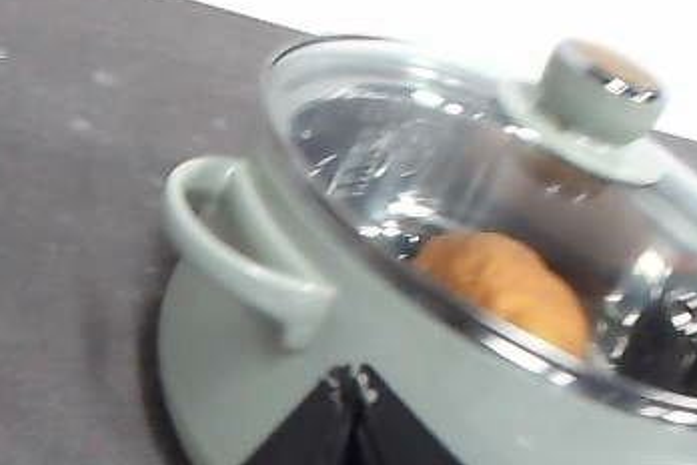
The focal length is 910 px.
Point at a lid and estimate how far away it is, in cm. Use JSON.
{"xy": [663, 259], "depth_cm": 41.9}
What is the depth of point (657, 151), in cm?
33.4
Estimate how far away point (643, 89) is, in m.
0.314
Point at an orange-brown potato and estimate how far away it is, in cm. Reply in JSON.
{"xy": [489, 269], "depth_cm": 36.2}
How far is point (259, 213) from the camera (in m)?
0.294
